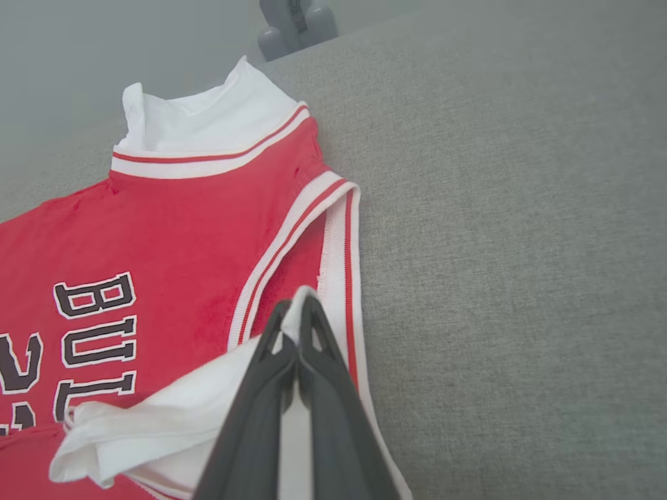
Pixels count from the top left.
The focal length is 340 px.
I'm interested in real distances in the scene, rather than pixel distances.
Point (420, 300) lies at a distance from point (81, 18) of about 23.5 inches.
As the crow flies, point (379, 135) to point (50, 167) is 12.8 inches.
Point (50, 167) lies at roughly 12.4 inches from the camera.
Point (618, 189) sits 6.3 inches from the camera.
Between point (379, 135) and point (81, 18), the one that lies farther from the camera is point (81, 18).
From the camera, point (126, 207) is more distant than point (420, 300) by 3.0 inches.
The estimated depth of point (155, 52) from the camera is 20.1 inches.
